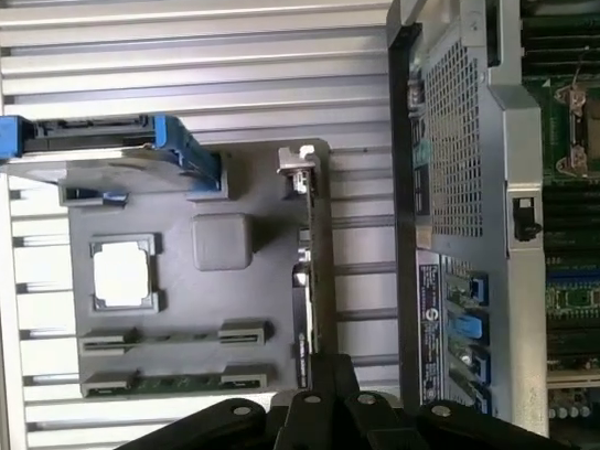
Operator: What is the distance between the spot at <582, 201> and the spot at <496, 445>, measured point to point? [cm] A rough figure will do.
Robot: They're about 33 cm apart.
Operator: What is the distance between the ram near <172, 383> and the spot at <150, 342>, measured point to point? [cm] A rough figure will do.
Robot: They're about 4 cm apart.
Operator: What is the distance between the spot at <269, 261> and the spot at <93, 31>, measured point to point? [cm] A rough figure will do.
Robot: They're about 25 cm apart.
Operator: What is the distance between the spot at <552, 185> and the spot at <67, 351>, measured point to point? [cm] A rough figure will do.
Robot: They're about 42 cm apart.
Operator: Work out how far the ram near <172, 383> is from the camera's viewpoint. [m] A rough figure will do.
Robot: I'd estimate 0.35 m.
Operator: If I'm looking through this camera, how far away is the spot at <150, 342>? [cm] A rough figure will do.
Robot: I'd estimate 35 cm.
